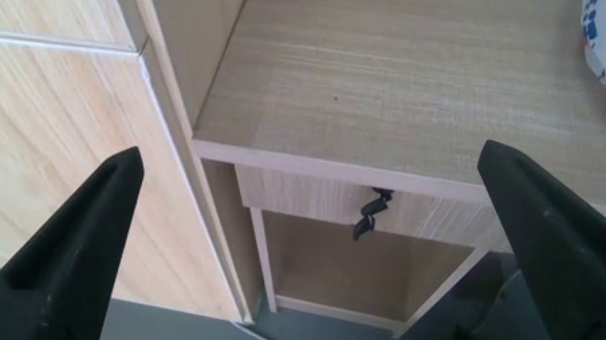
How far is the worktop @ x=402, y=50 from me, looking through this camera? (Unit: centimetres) Looks like 44.3 centimetres.
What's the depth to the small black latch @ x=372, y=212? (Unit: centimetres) Approximately 41.4 centimetres.
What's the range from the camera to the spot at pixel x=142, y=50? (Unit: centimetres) Roughly 28.1 centimetres.
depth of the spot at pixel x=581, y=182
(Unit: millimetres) It's about 372 millimetres away.
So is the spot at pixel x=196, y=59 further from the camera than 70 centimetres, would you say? No.
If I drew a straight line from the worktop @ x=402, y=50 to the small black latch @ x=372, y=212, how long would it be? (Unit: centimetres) Close to 16.4 centimetres.
